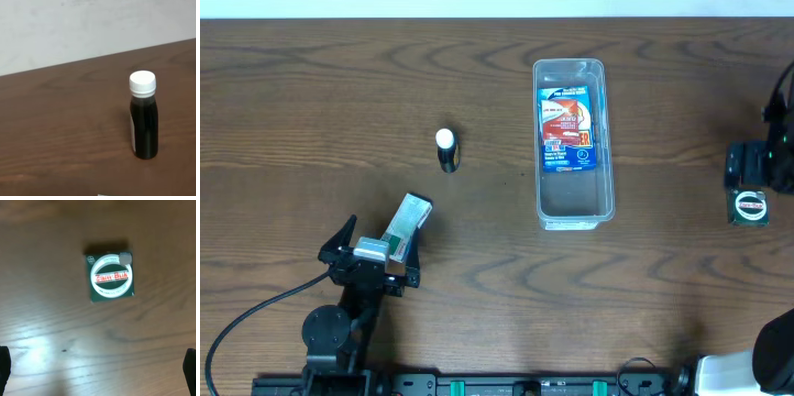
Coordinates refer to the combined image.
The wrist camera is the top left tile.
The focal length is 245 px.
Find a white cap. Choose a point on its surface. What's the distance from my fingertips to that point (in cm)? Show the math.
Where the fingertips would meet: pixel (94, 179), depth ~ 9.5 cm
White cap: pixel (142, 83), depth ~ 27.2 cm
Ahead = object depth - fingertip depth = 27.2 - 9.5 = 17.7 cm
Right of the fingertips ~ 5.1 cm
Down from the fingertips ~ -4.5 cm
Total distance = sqrt(ahead**2 + right**2 + down**2) = sqrt(17.7**2 + 5.1**2 + (-4.5)**2) = 19.0 cm
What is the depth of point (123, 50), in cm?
63.0
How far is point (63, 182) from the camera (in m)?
0.308
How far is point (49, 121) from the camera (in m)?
0.421
